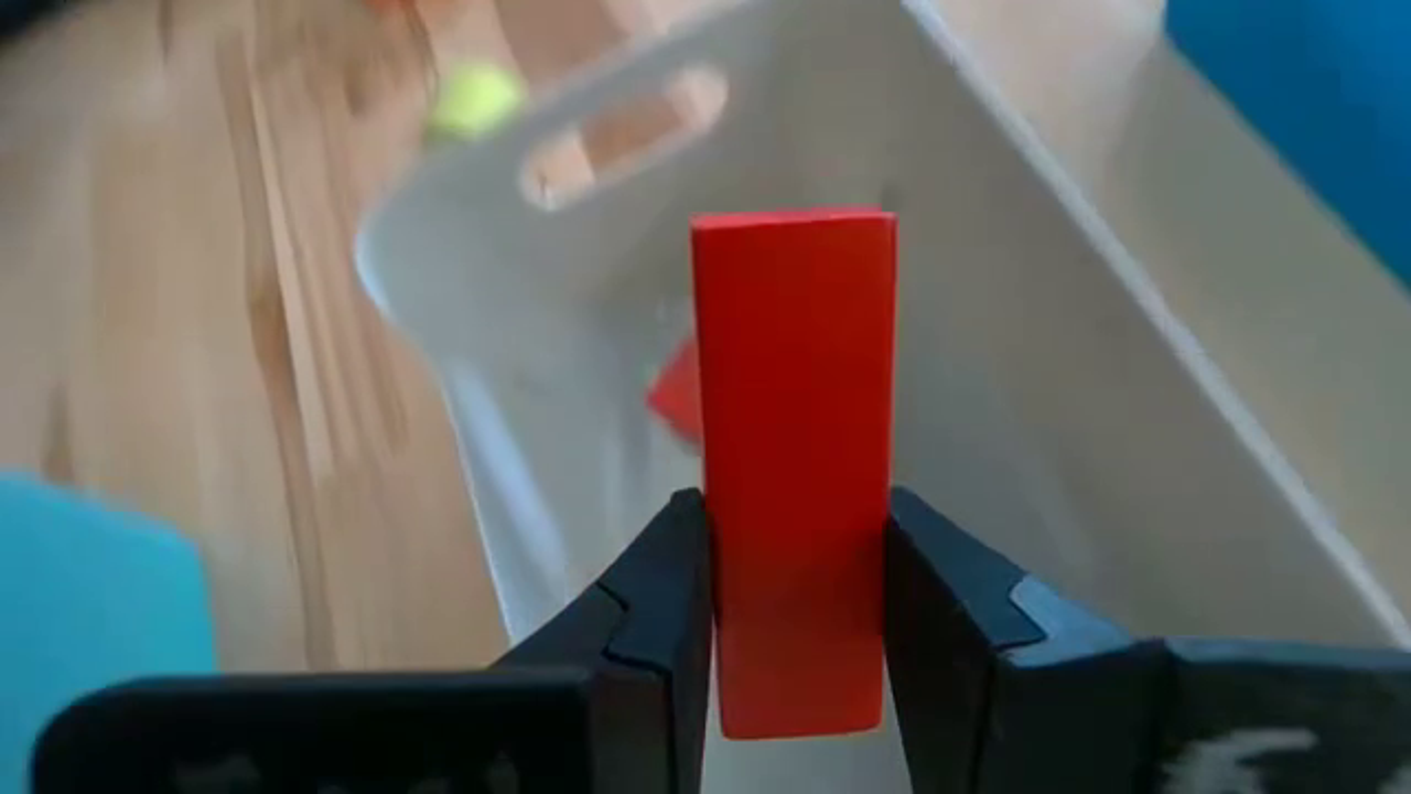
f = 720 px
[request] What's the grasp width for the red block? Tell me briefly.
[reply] My estimate is 2.3 cm.
